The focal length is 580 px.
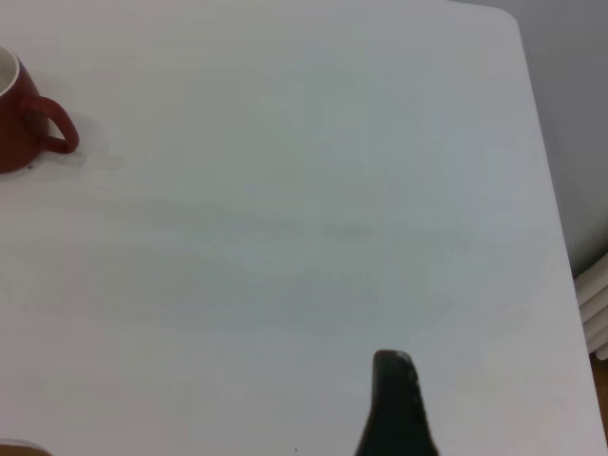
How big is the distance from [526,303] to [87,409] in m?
0.38

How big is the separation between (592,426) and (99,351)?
0.40 m

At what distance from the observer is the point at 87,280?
0.49 m

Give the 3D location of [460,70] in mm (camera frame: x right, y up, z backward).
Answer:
(184, 185, -664)

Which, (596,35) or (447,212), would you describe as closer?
(447,212)

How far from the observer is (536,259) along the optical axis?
547mm

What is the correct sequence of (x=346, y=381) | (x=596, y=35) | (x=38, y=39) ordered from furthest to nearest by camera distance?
(x=596, y=35), (x=38, y=39), (x=346, y=381)

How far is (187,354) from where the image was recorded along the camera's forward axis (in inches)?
18.42

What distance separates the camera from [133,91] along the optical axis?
60.0 cm

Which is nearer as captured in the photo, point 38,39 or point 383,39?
point 38,39

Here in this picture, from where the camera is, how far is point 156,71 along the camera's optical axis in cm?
61.7

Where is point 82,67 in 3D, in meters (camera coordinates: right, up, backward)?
(-0.226, 0.173, -0.609)

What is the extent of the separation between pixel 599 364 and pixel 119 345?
54.03 inches

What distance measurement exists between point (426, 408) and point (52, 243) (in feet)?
1.13

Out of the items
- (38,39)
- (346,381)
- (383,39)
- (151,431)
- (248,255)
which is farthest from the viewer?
(383,39)

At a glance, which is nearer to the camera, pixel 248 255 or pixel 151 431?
pixel 151 431

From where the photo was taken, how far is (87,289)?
19.18 inches

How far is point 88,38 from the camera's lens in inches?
24.81

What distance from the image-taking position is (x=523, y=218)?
0.57 meters

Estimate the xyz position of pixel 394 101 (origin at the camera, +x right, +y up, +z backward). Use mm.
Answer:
(104, 144, -631)

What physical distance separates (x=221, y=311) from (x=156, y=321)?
54 millimetres

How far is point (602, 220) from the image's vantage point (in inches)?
43.10

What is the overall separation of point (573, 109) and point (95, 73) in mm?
662
